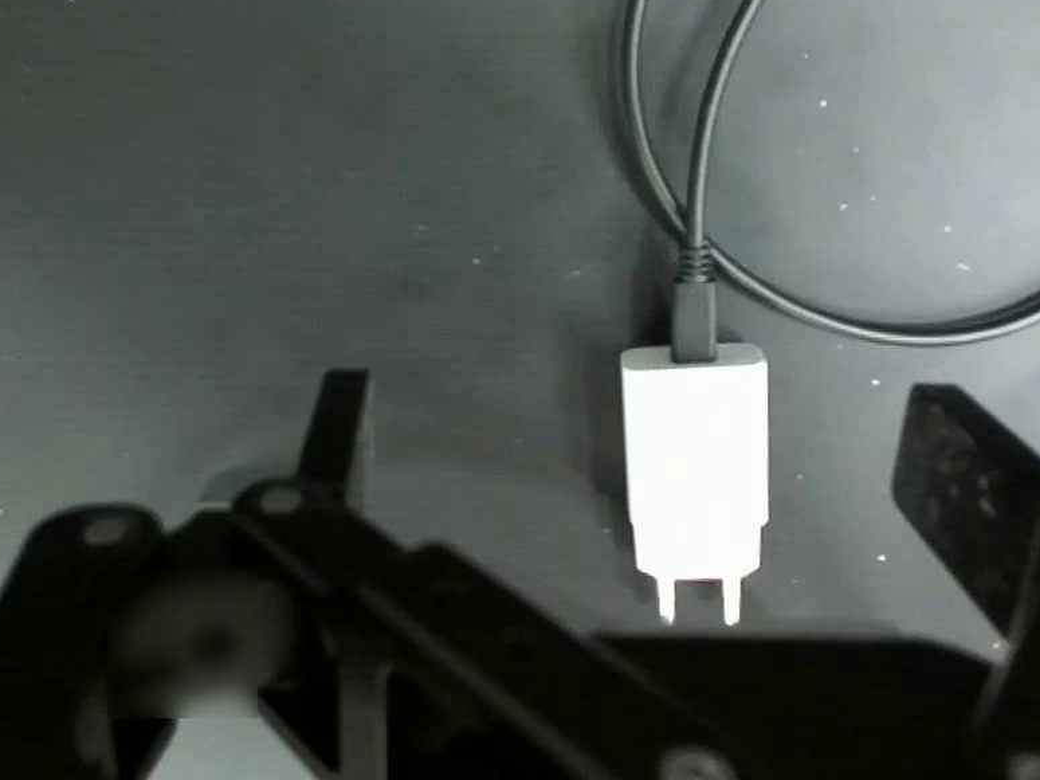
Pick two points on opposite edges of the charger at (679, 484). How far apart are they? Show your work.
Physical size ≈ 3.8 cm
Edges: (628, 486), (766, 482)
Size in pixels = √((766 − 628)² + (486 − 482)²) = 138 px
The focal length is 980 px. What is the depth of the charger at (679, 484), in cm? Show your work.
Distance from the camera = focal length × physical size / size in pixels = 980 × 3.8 / 138 = 27.0 cm
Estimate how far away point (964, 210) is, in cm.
26.7
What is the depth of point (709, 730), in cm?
7.3
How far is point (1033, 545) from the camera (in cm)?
12.6
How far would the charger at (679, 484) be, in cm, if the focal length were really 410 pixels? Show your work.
Distance from the camera = focal length × physical size / size in pixels = 410 × 3.8 / 138 = 11.3 cm
